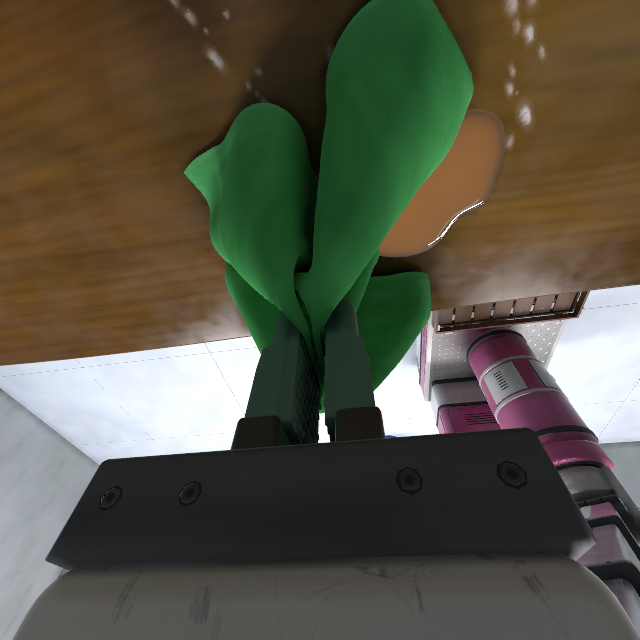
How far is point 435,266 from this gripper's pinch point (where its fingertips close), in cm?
14.4

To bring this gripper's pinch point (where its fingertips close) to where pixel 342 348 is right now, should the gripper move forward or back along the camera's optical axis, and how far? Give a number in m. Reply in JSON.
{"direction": "back", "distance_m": 0.036}

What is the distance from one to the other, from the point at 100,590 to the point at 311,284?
8.0 cm

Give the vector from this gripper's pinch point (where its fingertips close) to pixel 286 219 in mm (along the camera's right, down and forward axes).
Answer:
(-13, -44, -21)

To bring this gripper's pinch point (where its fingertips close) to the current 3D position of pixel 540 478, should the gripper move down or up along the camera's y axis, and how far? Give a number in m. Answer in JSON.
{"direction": "down", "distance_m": 0.020}

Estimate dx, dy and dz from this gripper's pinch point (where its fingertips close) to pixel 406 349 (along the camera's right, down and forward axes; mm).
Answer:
(54, 11, 63)

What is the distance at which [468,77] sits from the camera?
151 mm

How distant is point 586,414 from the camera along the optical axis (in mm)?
2002

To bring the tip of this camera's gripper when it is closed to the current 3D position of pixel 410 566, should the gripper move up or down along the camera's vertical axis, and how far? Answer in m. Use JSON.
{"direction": "down", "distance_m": 0.031}

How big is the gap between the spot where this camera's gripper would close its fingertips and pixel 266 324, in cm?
5.0

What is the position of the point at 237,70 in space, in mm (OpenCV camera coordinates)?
(-44, -133, 164)

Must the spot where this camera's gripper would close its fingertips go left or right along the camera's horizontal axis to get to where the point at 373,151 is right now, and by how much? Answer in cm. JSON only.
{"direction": "right", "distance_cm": 1.8}

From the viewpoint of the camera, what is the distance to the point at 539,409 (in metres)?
0.940

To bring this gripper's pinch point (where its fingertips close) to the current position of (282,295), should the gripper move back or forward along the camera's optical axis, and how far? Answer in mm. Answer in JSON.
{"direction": "back", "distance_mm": 33}

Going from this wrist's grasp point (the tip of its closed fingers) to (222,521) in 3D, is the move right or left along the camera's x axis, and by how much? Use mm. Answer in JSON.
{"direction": "left", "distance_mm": 19}

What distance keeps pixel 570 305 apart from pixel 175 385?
2033mm

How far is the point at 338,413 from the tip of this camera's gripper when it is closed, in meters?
0.057

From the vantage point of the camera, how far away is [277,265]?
100 mm

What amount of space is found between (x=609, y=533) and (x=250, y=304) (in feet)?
1.999

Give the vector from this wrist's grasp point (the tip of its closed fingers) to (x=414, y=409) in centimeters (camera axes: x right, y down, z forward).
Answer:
(61.6, 57.7, 187.7)
